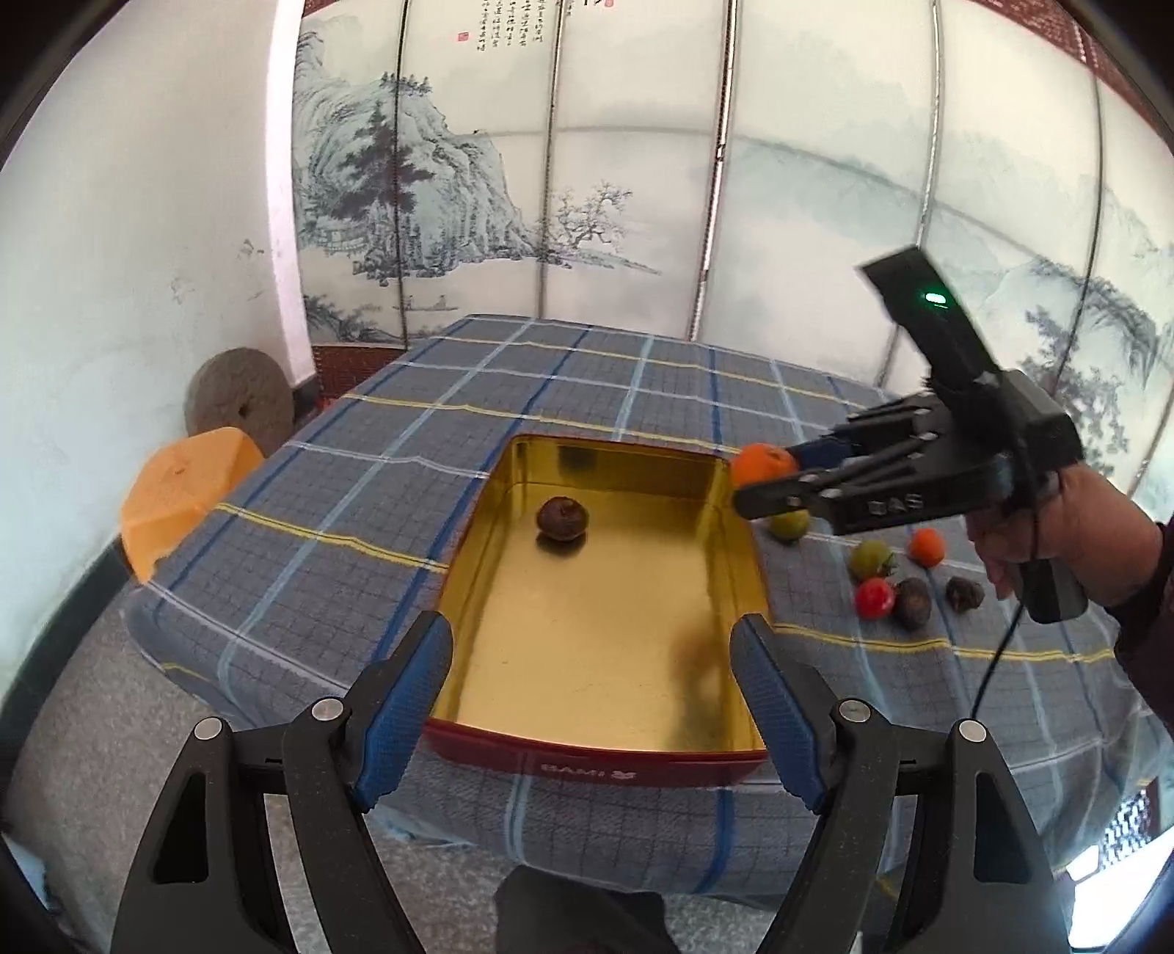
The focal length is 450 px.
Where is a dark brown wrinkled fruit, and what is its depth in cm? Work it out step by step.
Pixel: (560, 518)
Edges: (539, 511), (586, 527)
Span in the image = √((586 - 539)² + (527 - 511)²) = 50 px
True span ≈ 3.6 cm
Depth = focal length × true span / span in the image = 450 × 3.6 / 50 = 32.4 cm
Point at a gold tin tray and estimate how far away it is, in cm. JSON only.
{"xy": [601, 643], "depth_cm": 26.4}
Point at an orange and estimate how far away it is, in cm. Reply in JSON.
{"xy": [760, 461], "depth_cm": 23.0}
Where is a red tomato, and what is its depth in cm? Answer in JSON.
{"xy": [874, 594], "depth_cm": 27.2}
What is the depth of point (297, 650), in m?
0.231
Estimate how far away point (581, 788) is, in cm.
19.2
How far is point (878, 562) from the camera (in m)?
0.294
